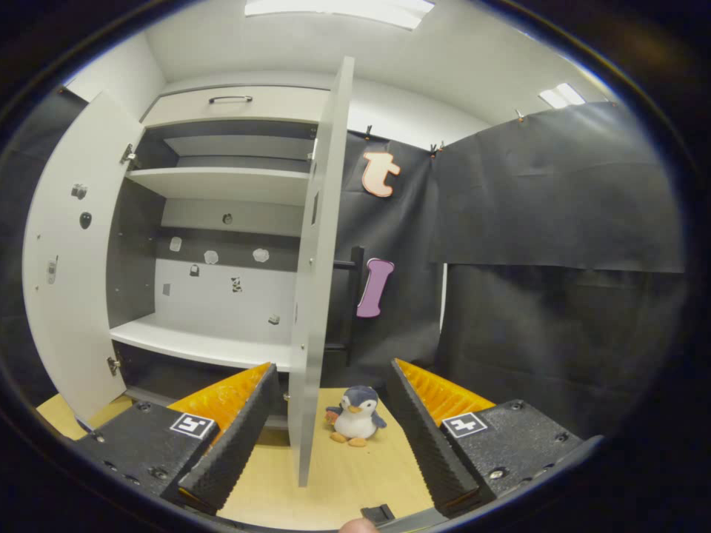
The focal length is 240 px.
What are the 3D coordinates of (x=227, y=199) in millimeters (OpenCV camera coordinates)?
(-377, -233, 610)

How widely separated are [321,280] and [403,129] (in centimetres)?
141.9

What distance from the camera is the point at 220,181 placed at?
0.44m

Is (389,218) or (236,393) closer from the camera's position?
(236,393)

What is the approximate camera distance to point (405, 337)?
1.11 meters

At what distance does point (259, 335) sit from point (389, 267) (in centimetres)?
67.4

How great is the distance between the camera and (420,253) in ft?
3.73

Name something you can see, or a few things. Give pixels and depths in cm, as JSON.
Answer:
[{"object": "toy penguin", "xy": [356, 414], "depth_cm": 54.8}]

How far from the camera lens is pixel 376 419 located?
1.840ft

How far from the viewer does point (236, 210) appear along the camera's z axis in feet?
2.09

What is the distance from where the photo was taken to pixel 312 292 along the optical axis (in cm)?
20.8

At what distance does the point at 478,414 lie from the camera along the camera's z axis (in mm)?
69

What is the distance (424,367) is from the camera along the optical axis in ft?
3.58

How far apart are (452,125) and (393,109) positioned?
564 mm

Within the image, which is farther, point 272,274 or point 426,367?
point 426,367

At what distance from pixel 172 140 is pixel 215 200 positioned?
27.3cm

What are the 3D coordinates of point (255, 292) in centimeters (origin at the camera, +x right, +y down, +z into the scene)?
(-29.8, 9.0, 66.4)

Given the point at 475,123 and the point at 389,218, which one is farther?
the point at 475,123
